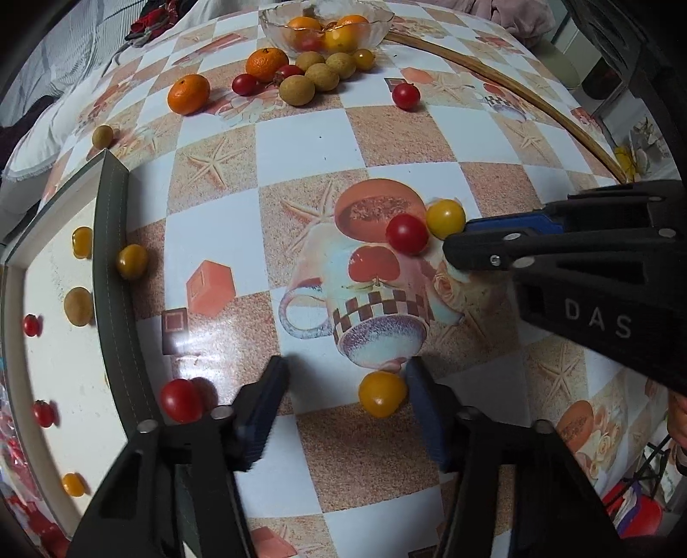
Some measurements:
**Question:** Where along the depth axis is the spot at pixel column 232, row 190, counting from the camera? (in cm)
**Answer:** Close to 14.3 centimetres.

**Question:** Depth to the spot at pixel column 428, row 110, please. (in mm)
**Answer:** Somewhere near 166 millimetres.

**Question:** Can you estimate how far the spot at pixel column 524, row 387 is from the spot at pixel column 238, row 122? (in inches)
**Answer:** Straight line: 10.4 inches.

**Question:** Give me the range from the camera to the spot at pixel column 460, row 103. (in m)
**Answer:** I'd estimate 0.171 metres.

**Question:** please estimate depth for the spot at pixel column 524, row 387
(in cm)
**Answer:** Approximately 12.5 centimetres.

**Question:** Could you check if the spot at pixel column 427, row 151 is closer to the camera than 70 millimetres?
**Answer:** no

